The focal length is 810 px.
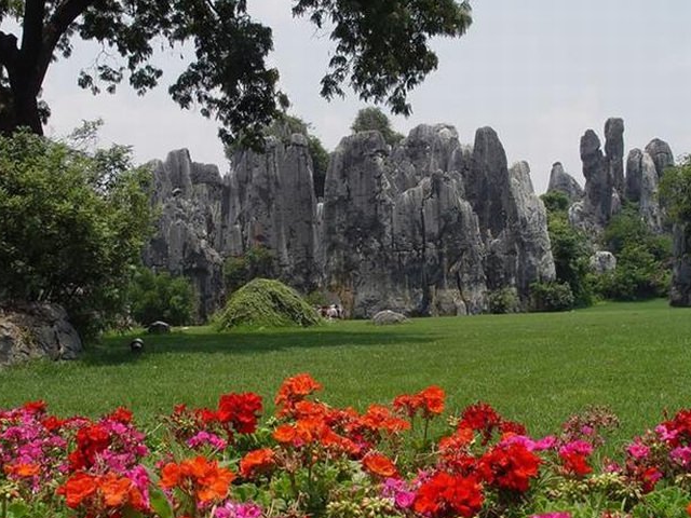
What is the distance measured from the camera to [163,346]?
1600 cm

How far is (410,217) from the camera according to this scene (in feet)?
173

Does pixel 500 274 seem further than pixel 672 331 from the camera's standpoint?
Yes

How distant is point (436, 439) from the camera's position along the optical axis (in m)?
3.97

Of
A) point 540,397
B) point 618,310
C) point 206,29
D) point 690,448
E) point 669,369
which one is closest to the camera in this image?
point 690,448

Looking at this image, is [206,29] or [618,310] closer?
[206,29]

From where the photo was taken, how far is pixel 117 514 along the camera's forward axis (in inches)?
84.9

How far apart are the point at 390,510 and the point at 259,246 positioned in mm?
53207

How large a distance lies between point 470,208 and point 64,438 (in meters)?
49.2

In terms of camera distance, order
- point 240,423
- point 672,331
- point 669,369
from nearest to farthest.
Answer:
1. point 240,423
2. point 669,369
3. point 672,331

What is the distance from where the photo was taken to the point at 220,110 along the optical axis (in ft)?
69.9

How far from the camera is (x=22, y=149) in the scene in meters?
14.0

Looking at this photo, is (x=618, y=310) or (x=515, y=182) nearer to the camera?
(x=618, y=310)

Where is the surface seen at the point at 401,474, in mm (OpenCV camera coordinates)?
(229, 885, 3348)

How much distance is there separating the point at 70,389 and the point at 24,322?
3.68 meters

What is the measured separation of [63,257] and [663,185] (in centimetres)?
4746

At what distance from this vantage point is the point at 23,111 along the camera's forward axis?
1715 centimetres

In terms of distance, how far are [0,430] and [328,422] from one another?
6.50 feet

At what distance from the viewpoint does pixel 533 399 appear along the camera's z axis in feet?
23.8

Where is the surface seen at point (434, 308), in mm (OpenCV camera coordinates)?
(5566, 3069, 50877)

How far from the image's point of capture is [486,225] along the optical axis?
57.1m

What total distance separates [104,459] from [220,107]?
62.2 ft

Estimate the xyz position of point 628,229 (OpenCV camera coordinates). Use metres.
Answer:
(24.72, -2.59, 70.93)
